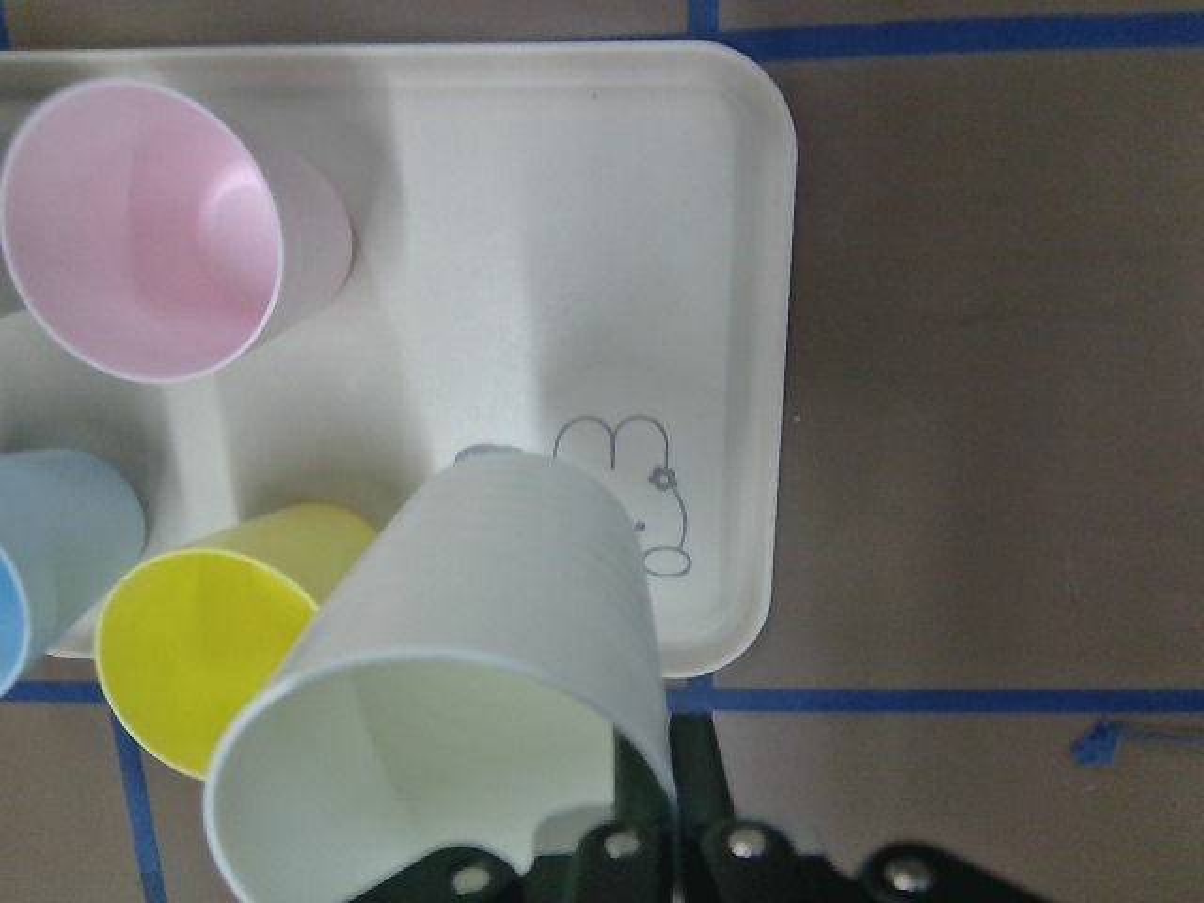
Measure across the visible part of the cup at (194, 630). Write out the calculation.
Physical span ≈ 8.1 cm
Edges: (127, 726), (280, 510)
Span in pixels = sqrt((280 - 127)^2 + (726 - 510)^2) = 265 px
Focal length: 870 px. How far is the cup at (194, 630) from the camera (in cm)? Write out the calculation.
Depth = focal length * physical span / span in pixels = 870 * 8.1 / 265 = 26.6 cm
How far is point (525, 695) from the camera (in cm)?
19.3
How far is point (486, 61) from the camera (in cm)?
28.6
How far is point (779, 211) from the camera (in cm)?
29.1
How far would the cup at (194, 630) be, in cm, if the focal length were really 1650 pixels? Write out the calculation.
Depth = focal length * physical span / span in pixels = 1650 * 8.1 / 265 = 50.4 cm
